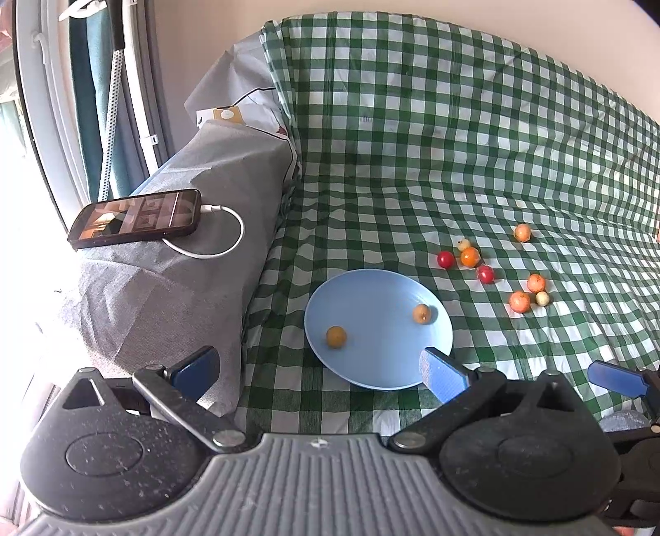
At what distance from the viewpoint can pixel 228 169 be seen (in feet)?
1.261

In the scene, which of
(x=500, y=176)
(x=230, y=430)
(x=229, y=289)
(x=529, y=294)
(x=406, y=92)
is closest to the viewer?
(x=230, y=430)

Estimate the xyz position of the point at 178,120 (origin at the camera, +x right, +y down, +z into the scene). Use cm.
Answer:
(-46.9, -50.6, 83.6)

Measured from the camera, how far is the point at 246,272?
0.344 meters

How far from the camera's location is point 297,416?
302mm

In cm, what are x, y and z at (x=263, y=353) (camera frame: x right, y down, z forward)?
(-6.9, 9.3, 35.1)

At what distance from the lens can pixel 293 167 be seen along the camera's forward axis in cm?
58.5

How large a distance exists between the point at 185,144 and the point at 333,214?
2.151 ft

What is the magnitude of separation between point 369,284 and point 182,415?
38.4 centimetres

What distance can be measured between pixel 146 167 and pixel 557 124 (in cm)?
114.9

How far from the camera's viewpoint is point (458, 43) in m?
0.500

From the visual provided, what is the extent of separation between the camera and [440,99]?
577 mm

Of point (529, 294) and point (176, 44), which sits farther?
point (176, 44)

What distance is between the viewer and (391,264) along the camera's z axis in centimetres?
48.6

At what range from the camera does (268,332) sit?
374mm

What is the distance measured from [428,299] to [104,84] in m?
0.826

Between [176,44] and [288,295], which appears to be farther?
[176,44]

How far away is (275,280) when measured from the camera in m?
0.444

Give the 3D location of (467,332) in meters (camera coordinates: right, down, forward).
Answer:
(0.203, 0.081, 0.388)

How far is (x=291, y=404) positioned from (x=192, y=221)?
0.217 metres

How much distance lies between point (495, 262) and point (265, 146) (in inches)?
18.05

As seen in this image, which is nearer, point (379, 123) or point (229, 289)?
point (229, 289)

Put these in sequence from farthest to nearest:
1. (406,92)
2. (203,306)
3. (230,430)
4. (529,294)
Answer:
(406,92) → (529,294) → (203,306) → (230,430)
